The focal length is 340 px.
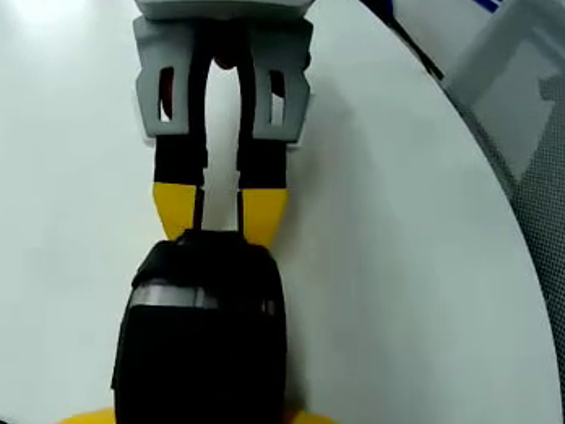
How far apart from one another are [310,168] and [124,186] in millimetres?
125

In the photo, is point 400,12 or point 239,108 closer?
point 239,108

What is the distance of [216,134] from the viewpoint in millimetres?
247

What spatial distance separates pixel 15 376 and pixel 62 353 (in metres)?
0.031

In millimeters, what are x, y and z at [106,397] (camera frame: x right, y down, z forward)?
(-79, 85, 125)

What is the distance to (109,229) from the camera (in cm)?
18.3

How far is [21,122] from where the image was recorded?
9.57 inches

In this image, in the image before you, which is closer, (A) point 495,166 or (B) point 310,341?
(B) point 310,341

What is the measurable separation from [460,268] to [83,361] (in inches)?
8.92

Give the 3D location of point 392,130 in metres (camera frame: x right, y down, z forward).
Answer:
(0.096, -0.071, 0.281)

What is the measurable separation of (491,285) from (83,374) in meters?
0.249

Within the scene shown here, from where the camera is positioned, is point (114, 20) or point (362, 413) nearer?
point (362, 413)

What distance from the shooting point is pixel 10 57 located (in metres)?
0.344

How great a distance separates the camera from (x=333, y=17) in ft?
1.516

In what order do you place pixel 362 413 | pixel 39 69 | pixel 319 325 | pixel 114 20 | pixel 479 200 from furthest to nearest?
pixel 114 20 → pixel 39 69 → pixel 479 200 → pixel 319 325 → pixel 362 413

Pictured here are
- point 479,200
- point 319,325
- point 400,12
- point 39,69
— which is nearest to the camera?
point 319,325

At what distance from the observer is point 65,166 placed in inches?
8.34

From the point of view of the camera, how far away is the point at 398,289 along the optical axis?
0.185 m

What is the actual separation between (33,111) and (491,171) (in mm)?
430

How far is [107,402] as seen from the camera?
124mm

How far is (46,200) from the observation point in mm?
190

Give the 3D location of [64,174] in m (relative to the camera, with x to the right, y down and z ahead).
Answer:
(-0.152, -0.031, 0.206)

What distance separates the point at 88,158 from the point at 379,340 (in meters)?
0.225
